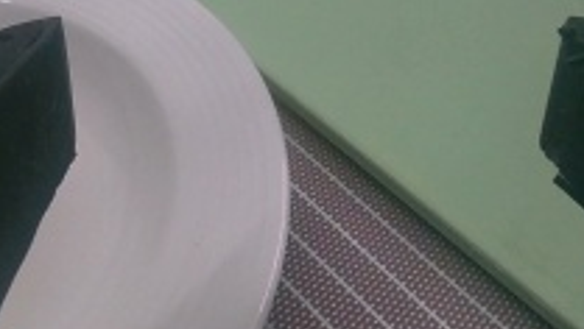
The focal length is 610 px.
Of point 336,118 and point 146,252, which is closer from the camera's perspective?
point 146,252

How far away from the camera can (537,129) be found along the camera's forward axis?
0.743ft

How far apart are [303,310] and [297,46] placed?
108 mm

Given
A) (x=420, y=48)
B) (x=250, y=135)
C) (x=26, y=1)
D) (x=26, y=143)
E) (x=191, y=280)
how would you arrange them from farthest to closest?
(x=420, y=48)
(x=26, y=1)
(x=250, y=135)
(x=191, y=280)
(x=26, y=143)

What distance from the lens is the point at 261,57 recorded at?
232mm

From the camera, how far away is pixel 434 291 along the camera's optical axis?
0.18 m

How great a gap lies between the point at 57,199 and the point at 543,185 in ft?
0.52

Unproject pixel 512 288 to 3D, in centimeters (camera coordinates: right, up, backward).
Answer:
(6.3, -3.5, -18.1)

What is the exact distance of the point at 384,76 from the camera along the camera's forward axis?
0.23m

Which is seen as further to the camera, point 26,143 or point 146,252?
point 146,252

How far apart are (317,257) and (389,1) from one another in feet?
0.43

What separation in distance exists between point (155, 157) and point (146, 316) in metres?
0.05

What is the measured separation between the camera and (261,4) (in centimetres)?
25.2

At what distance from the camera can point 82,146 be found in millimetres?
191

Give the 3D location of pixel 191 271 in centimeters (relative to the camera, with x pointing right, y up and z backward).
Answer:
(-2.4, -2.5, -14.7)

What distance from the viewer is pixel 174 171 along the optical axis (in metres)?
0.17

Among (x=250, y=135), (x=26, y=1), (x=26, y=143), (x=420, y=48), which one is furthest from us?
(x=420, y=48)

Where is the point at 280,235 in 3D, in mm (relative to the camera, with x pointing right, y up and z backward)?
(-3, -17, -149)

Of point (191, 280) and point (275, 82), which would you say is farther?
point (275, 82)

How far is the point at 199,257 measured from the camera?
5.87 inches

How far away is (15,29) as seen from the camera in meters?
0.09

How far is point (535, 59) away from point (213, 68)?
0.14 metres

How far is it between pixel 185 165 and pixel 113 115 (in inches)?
1.55
